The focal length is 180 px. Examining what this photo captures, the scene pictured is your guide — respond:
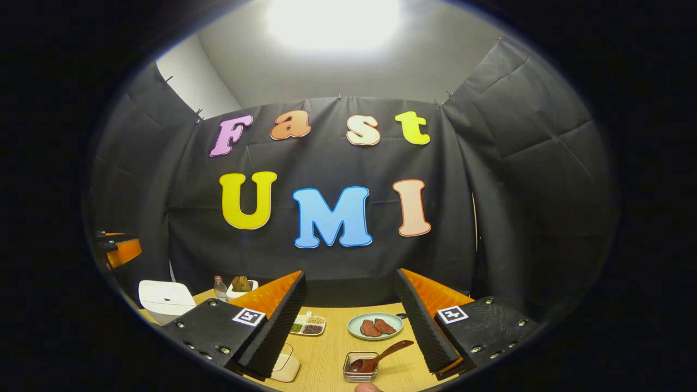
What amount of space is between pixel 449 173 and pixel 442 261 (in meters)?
0.521

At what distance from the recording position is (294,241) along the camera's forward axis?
0.766 m

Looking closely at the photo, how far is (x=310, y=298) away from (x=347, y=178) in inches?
26.97

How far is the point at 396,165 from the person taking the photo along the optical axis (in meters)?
0.870

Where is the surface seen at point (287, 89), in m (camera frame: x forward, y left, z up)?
(1.830, 0.842, 1.683)

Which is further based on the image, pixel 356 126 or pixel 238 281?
pixel 356 126

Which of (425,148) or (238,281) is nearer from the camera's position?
(238,281)

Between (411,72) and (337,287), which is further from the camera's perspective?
(411,72)

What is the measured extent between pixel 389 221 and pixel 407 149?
0.457 m

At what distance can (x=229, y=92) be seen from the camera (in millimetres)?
1714

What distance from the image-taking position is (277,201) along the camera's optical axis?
0.807m

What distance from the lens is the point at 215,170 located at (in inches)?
31.68

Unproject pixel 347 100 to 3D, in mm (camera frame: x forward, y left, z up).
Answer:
(1002, 19, 740)

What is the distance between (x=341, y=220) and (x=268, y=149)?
0.600m

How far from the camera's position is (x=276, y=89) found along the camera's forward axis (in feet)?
6.011

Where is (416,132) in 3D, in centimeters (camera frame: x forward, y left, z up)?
(93.7, -40.2, 45.0)

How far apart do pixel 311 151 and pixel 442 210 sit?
0.762 m

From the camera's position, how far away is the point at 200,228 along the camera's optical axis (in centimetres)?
71.1

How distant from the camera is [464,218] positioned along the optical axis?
0.756m

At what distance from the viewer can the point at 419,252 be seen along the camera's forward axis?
2.487 feet

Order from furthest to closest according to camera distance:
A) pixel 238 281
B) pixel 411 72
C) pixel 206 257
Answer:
pixel 411 72
pixel 206 257
pixel 238 281

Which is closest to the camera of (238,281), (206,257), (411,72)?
(238,281)

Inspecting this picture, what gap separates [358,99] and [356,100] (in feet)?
0.044
